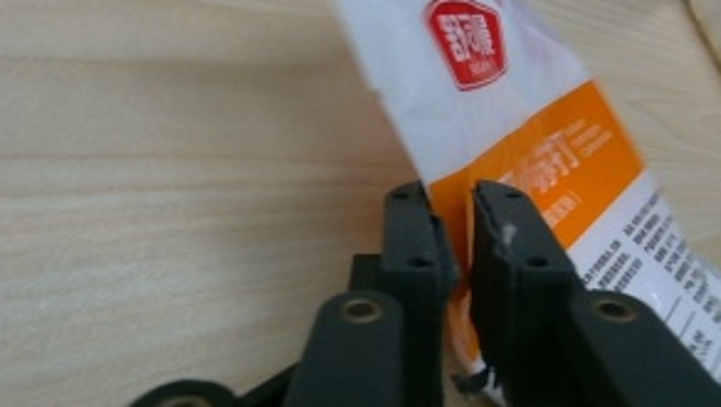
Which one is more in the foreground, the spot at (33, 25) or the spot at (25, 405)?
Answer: spot at (25, 405)
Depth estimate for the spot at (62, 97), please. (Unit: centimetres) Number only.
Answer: 10.4
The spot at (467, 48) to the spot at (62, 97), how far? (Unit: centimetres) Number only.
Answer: 8.3
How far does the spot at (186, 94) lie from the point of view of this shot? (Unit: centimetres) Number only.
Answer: 11.8
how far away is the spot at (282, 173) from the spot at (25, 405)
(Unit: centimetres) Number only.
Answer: 6.3
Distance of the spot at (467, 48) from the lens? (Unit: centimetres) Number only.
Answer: 12.1
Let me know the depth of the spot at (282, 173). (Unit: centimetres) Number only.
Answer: 12.4
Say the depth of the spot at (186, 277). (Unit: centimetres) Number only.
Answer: 10.3
